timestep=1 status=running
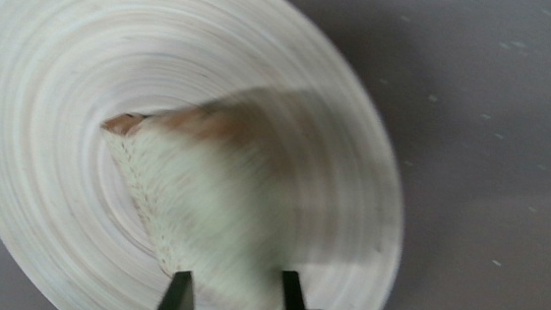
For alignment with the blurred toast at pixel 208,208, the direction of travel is left.
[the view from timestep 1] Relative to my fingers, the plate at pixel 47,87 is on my left.
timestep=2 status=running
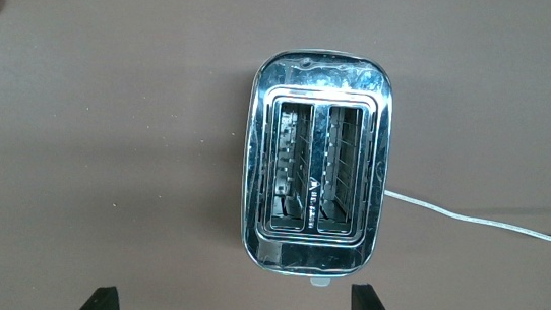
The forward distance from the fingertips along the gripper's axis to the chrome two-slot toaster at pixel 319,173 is 26.8 centimeters.
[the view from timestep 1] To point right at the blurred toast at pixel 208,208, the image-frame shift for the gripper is up.
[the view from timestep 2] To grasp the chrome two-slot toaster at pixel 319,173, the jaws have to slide right.
